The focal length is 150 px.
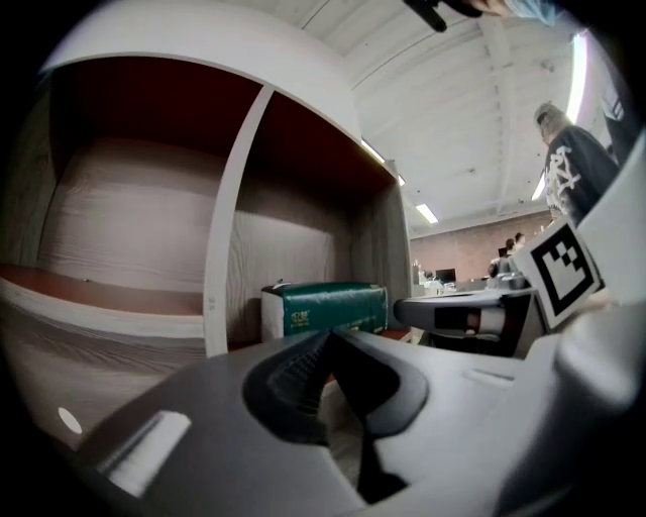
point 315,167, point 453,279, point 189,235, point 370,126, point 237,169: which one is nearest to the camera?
point 237,169

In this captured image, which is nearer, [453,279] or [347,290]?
[347,290]

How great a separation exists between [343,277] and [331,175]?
0.648ft

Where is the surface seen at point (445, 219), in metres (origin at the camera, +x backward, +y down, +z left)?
(-3.624, -1.064, -3.458)

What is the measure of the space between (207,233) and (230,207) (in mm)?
138

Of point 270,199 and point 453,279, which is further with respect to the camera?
point 453,279

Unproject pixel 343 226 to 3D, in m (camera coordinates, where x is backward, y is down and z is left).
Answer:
(-0.331, -0.067, -0.042)

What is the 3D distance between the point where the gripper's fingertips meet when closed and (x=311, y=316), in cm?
3.2

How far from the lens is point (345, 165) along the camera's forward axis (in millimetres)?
221

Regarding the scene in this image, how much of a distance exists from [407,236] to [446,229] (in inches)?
185.67

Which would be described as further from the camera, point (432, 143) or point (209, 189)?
point (432, 143)

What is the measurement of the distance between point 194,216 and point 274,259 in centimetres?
12.7

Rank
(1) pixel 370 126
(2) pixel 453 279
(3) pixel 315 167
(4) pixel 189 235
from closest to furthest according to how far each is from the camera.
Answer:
1. (4) pixel 189 235
2. (3) pixel 315 167
3. (1) pixel 370 126
4. (2) pixel 453 279

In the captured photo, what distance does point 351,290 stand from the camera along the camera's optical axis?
0.170 m

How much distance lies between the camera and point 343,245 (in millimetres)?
323

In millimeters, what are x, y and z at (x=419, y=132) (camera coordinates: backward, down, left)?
(-1462, -1621, -1233)

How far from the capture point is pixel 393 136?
1611 mm

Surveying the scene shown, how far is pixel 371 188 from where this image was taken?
0.279m

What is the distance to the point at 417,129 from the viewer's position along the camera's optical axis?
4.677 feet

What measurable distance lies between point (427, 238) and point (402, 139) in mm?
3318

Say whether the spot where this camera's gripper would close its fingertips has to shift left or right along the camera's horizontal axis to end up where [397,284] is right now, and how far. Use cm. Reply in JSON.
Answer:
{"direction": "right", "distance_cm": 11.3}

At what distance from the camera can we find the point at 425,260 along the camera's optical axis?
4022 millimetres

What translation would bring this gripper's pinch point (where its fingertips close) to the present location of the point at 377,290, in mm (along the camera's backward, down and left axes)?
(-88, -8, -63)

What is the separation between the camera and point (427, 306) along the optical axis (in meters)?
0.112

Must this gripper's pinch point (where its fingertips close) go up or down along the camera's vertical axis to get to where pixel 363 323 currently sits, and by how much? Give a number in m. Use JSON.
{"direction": "down", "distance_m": 0.029}

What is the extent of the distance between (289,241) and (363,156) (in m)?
0.178

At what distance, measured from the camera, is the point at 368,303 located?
18.4cm
